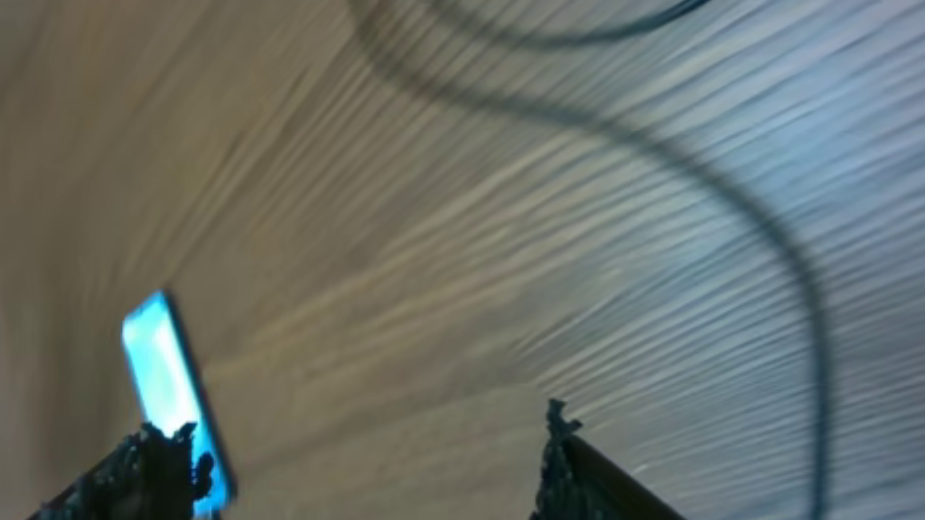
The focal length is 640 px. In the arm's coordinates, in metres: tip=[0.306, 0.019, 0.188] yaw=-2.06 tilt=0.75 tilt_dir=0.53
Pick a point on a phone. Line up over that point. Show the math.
Phone: pixel (155, 343)
Where the gripper would land: (692, 295)
Error right in the picture ≈ -0.369 m
Error up in the picture ≈ -0.077 m
Picture right, in the arm's axes = (cos(yaw), sin(yaw)) = (cos(-2.06), sin(-2.06)) = (-0.470, -0.883)
Picture up, in the arm's axes = (-sin(yaw), cos(yaw)) = (0.883, -0.470)
Move = error right × picture right + error up × picture up = -0.369 × (-0.470, -0.883) + (-0.077) × (0.883, -0.470) = (0.105, 0.362) m
New position = tip + move = (0.306, 0.019) + (0.105, 0.362) = (0.411, 0.381) m
Length of the move = √(0.105² + 0.362²) = 0.377 m
Already lined up (within 0.02 m)? 0.377 ≥ 0.02, so no
